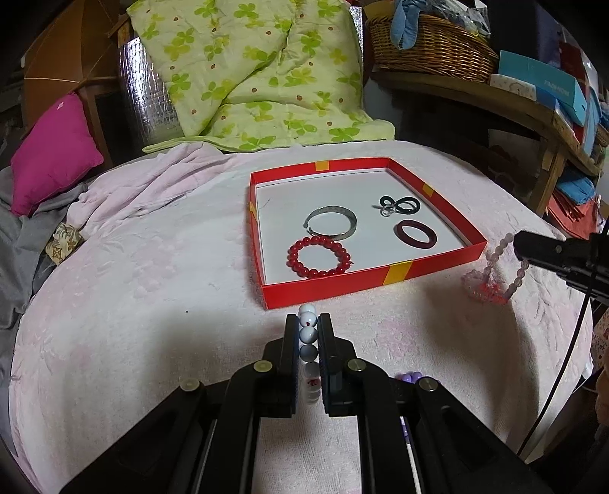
Give the 3D distance separating the spot at (446, 282) and the spot at (490, 374). Roughly is fine. -> around 111 mm
Answer this for the image: the spot at (483, 175) closer to the camera than the spot at (446, 282)? -> no
hey which is further back, the spot at (226, 102) or the spot at (257, 221) -> the spot at (226, 102)
how far away is the spot at (398, 289) from the camera in this shot
Roughly is fine. -> around 218 mm
Quick one: the spot at (259, 133) nearer the lens than the spot at (490, 374)? -> no
Could you tell me how far apart the spot at (483, 175) and the spot at (398, 289) really are? Roughly is fine. -> around 534 mm
